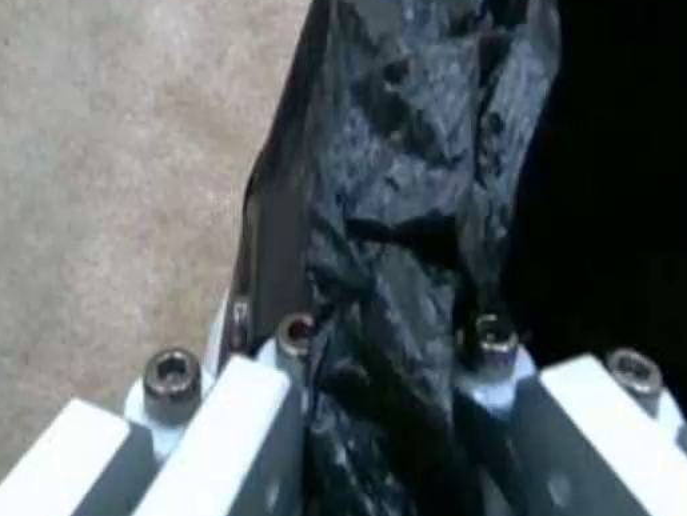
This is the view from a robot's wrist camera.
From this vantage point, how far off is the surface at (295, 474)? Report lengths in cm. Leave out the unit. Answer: 9.8
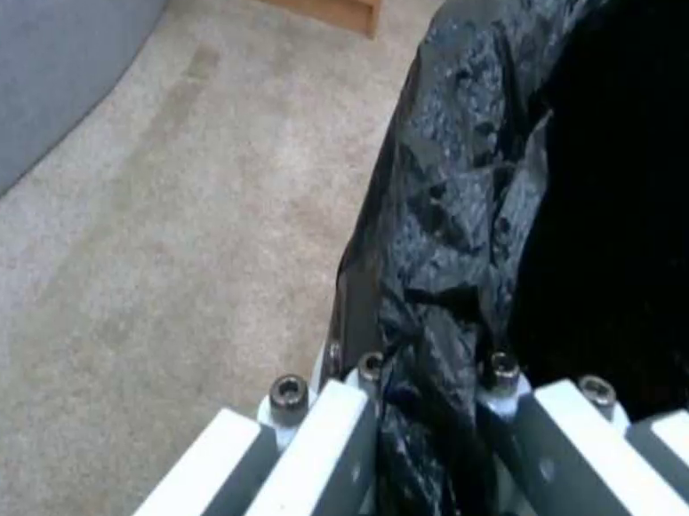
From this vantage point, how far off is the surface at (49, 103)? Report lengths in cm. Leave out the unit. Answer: 57.4
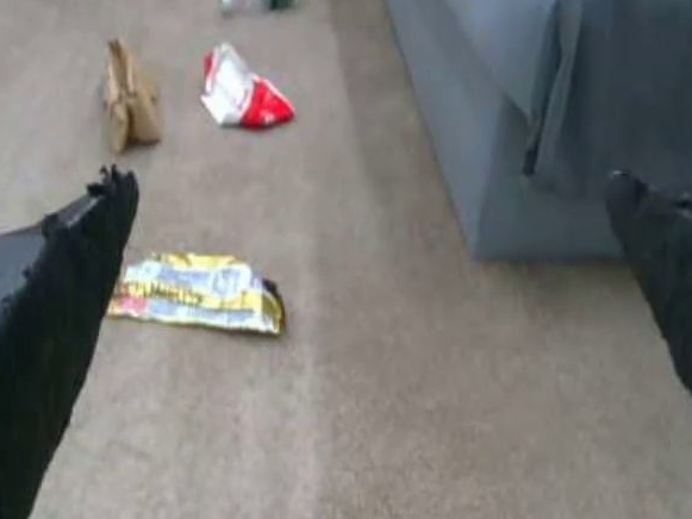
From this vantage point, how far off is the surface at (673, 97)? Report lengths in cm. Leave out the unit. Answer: 53.9
